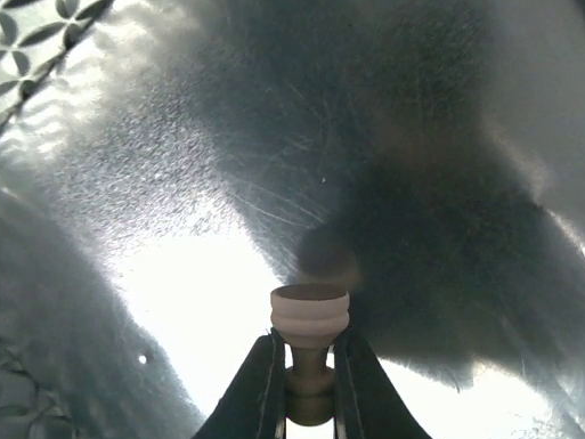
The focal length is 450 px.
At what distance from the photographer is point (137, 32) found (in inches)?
3.61

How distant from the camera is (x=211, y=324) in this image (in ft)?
0.364

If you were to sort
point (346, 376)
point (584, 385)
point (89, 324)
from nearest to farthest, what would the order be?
point (346, 376)
point (584, 385)
point (89, 324)

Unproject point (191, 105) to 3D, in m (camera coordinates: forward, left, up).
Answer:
(0.094, 0.022, 0.024)

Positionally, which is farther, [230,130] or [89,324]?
[89,324]

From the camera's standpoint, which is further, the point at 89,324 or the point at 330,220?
the point at 89,324

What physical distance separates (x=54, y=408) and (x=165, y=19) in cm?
11.3

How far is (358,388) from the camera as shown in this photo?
2.65 inches

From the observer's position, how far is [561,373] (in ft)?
0.310

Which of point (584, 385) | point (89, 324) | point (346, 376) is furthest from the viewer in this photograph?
point (89, 324)

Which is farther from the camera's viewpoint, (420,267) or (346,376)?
(420,267)

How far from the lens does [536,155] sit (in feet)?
0.270

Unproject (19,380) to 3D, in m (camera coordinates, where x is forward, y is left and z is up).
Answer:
(0.127, 0.077, -0.045)

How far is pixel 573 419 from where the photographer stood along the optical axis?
9.7cm

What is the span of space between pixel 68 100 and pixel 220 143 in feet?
0.123

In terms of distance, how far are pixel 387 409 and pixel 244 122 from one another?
0.060 meters

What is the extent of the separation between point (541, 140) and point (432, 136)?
0.020 m

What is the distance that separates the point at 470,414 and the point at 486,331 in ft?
0.071

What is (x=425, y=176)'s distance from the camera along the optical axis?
8.8 centimetres

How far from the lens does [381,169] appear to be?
0.294 ft

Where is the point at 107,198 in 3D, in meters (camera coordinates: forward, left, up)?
(0.106, 0.044, 0.005)

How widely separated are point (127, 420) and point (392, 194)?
0.098 metres

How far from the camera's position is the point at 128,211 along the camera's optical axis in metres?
0.106
